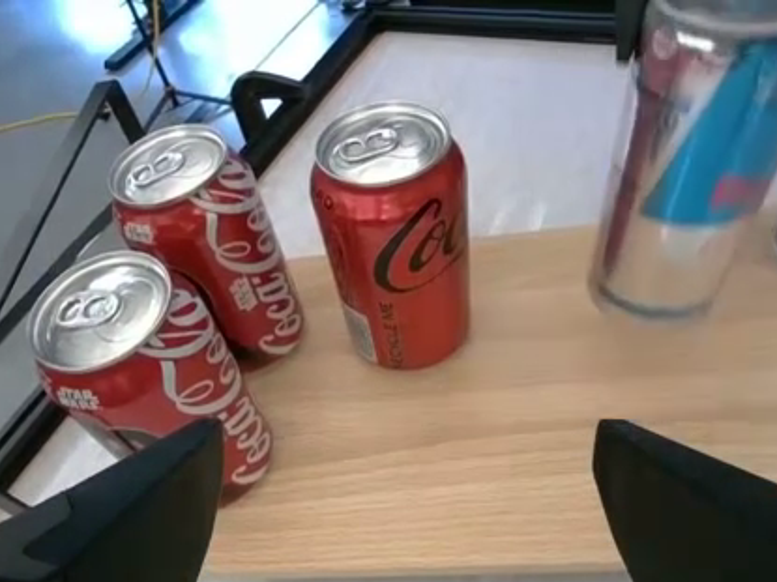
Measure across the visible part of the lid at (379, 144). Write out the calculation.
True span ~ 5.4 cm
Opposite edges: (316, 160), (447, 127)
Span in pixels = sqrt((447 - 316)**2 + (160 - 127)**2) = 135 px
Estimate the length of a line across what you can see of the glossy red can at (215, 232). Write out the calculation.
True span ~ 12.2 cm
Opposite edges: (131, 147), (302, 321)
Span in pixels = sqrt((302 - 131)**2 + (321 - 147)**2) = 244 px
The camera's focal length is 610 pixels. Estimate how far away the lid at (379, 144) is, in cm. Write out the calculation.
Depth = focal length * true span / span in pixels = 610 * 5.4 / 135 = 24.4 cm
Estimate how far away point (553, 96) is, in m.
0.51
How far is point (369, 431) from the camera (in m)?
0.30
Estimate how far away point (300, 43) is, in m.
2.42
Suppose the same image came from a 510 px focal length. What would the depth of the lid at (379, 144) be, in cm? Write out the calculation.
Depth = focal length * true span / span in pixels = 510 * 5.4 / 135 = 20.4 cm
